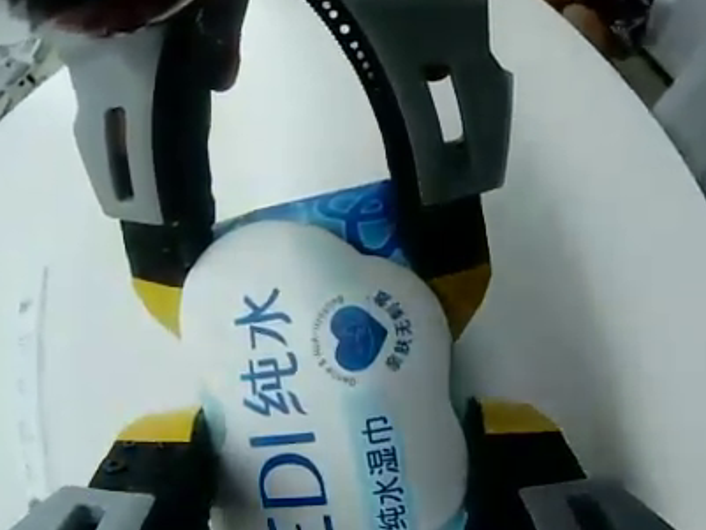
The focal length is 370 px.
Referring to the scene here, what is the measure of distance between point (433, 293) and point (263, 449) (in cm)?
6.2

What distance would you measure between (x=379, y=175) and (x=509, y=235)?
0.091 metres

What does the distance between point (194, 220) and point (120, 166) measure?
0.086 feet

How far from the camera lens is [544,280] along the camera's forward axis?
19.4cm

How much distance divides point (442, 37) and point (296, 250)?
0.065 metres

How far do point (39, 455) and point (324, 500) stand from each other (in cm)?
30.7

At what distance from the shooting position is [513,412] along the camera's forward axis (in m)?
0.092

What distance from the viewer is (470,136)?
73 mm

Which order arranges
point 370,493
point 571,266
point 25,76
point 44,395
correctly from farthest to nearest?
point 25,76
point 44,395
point 571,266
point 370,493

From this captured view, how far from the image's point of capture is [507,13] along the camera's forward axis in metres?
0.278

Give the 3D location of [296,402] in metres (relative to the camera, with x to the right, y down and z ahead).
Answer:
(-0.014, 0.035, 0.089)

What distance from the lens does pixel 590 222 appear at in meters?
0.199

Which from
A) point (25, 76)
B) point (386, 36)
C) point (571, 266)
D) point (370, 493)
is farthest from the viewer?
point (25, 76)

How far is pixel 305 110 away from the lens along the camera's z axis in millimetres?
270

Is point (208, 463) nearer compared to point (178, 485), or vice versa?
point (178, 485)

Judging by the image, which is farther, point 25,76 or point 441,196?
point 25,76

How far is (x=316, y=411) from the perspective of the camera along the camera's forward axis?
88mm

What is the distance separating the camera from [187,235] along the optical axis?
0.096 m

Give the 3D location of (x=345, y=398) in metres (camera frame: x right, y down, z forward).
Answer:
(-0.001, 0.033, 0.089)

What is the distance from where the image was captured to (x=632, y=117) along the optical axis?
21.7 centimetres

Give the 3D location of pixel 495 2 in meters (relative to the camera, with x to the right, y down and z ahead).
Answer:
(0.149, -0.257, 0.286)

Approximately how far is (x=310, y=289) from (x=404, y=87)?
55 millimetres

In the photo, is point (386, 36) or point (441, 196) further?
point (441, 196)
